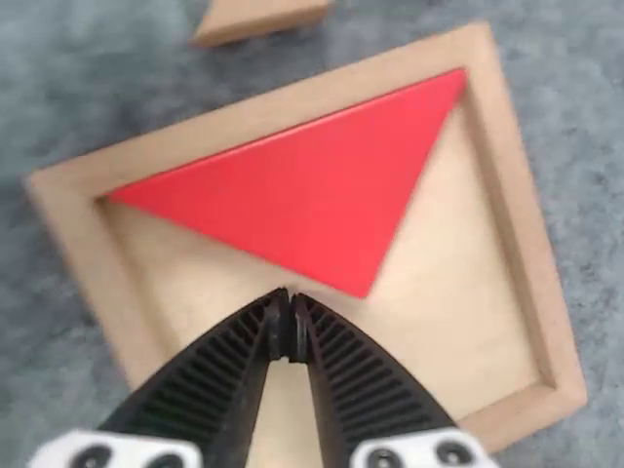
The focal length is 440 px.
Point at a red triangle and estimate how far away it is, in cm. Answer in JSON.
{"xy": [303, 205], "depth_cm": 12.3}
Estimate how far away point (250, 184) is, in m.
0.119
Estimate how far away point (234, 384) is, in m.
0.093
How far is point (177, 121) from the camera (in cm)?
12.1
